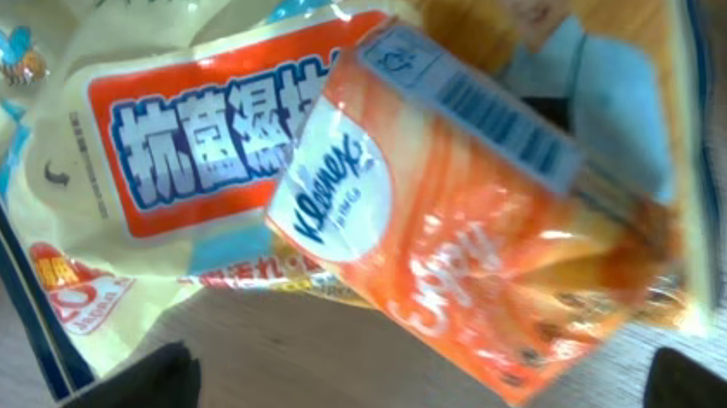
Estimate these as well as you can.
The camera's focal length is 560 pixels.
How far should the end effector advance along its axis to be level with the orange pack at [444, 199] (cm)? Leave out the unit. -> 2.1
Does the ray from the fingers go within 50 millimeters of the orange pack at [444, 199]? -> yep
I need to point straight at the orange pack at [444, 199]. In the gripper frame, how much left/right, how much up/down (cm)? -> right 0.5; up 2.2
